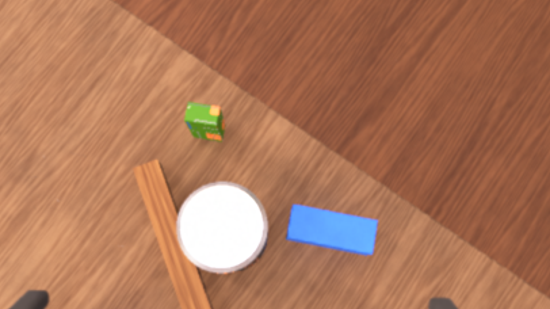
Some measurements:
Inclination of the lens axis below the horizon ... 77°
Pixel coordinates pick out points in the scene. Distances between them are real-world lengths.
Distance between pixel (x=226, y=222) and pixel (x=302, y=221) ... 10.7 cm
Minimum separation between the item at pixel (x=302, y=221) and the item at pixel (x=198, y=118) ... 9.5 cm
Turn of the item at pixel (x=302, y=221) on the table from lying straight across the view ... 11°
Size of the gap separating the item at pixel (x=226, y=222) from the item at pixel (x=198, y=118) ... 6.2 cm
